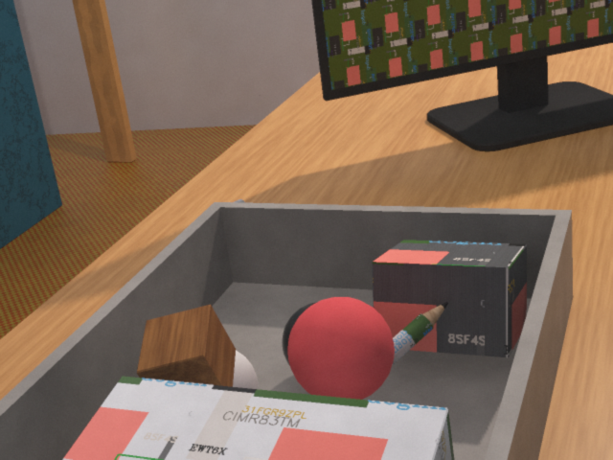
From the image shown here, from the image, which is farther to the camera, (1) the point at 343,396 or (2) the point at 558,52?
(2) the point at 558,52

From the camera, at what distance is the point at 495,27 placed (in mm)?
1113

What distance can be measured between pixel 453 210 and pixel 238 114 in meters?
2.871

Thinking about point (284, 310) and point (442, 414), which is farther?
point (284, 310)

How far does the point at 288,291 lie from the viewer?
81.7 centimetres

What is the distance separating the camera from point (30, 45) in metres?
3.645

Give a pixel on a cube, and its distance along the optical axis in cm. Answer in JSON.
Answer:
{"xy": [188, 349], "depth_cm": 56.6}

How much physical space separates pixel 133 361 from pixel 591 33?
734 mm

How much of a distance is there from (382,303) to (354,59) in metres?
0.474

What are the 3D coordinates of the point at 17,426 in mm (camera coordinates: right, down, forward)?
(-172, 117, 572)

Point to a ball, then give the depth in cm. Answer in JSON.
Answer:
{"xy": [341, 349], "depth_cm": 56.9}

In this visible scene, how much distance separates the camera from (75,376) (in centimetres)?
62.6

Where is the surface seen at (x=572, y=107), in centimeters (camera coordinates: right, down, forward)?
(32.1, -14.7, 115.8)

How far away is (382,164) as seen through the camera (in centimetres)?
108.7

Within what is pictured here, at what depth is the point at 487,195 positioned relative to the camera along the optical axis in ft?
3.166

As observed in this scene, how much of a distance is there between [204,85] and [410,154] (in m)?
2.537

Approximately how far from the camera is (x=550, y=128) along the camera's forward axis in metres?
1.098

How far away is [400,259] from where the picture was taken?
26.42 inches

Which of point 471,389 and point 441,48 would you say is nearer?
point 471,389
